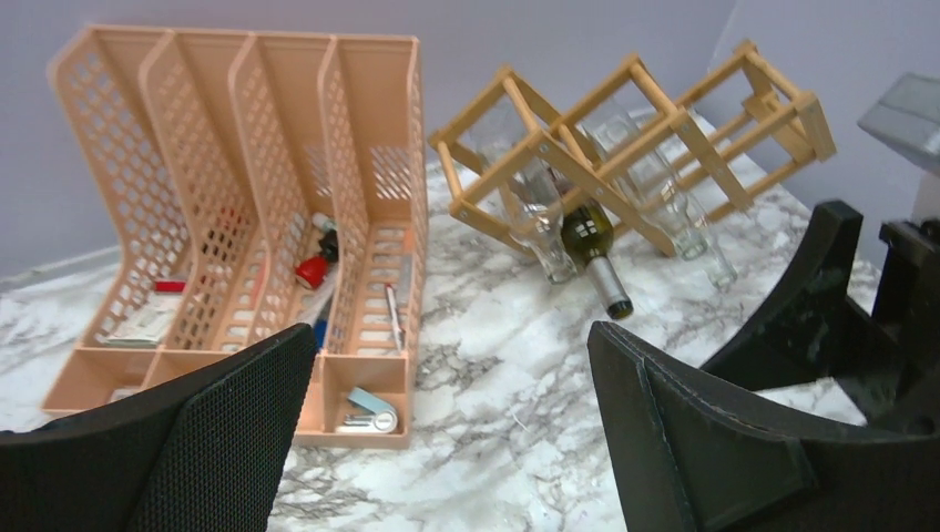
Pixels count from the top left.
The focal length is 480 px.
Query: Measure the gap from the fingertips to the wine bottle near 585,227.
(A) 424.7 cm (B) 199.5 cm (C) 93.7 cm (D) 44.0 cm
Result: D
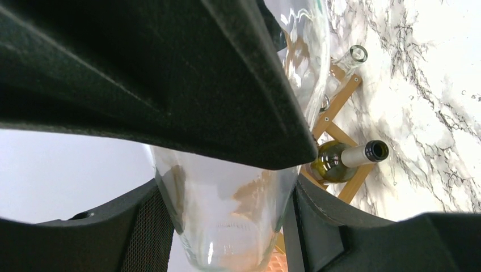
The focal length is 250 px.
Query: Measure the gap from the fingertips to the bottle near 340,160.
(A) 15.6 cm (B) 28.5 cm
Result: B
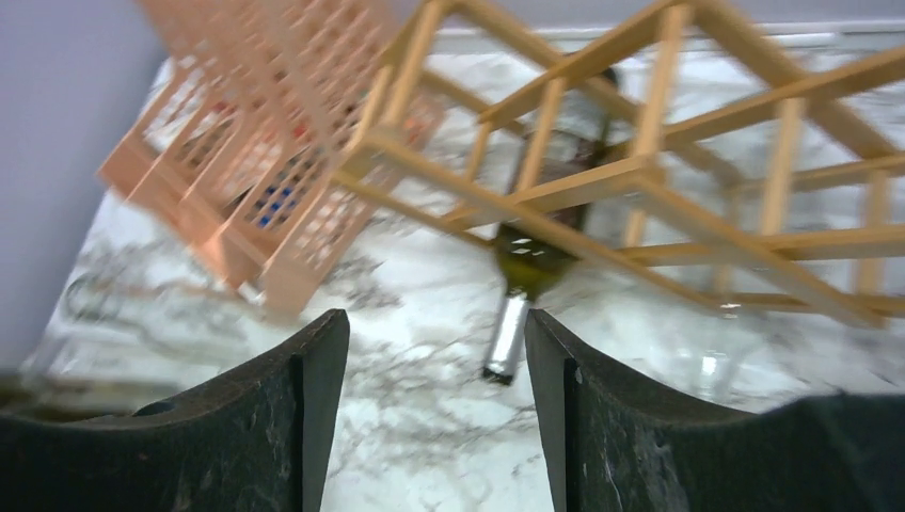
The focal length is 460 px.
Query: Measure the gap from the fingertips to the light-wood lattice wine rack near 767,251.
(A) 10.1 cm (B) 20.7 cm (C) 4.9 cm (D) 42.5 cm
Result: B
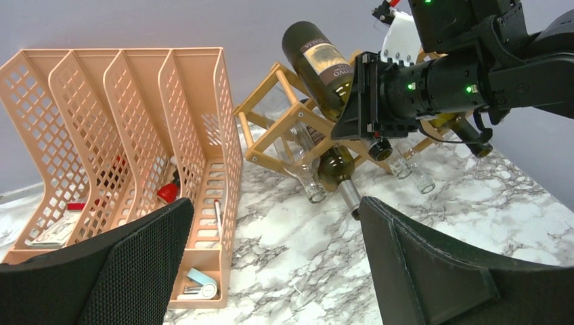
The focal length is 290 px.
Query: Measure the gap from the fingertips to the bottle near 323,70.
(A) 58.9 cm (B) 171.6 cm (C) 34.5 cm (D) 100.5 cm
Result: C
